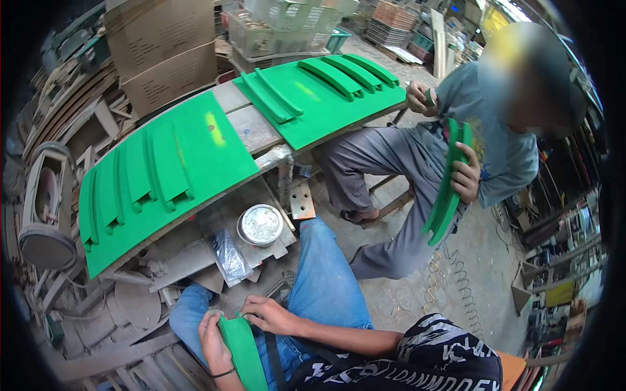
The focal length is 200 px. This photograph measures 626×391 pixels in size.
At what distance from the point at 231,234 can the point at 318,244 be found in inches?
13.53

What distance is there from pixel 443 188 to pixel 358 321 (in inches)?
14.86

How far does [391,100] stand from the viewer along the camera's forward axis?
0.639m

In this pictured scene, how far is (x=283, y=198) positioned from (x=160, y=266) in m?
0.537

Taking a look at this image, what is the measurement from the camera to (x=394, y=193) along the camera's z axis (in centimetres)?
123.8

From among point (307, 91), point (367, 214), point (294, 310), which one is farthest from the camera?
point (367, 214)

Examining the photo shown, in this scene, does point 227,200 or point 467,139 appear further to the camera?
point 227,200

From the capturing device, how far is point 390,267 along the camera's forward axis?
56.3 centimetres

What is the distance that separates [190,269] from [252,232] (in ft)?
1.025

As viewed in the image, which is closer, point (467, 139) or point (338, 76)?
point (467, 139)

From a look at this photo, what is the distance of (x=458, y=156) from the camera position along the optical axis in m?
0.335

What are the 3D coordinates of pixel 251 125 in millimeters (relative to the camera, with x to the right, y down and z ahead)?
(-157, -208, 509)

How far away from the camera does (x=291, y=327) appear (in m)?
0.321

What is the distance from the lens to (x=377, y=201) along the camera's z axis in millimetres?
1174

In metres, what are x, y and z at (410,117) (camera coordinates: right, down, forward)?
(0.940, -0.776, 1.572)

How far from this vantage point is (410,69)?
2181 mm

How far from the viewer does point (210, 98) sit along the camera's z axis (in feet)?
1.746

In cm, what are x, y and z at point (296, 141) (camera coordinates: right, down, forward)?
(-3.1, -14.7, 48.6)

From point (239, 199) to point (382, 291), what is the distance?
89.0 cm

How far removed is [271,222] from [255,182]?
23.5 centimetres

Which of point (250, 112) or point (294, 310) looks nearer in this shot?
point (294, 310)

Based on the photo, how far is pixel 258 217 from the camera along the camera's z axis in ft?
2.041

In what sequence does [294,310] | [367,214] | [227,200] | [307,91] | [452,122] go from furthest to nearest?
[367,214] > [227,200] > [307,91] > [294,310] > [452,122]
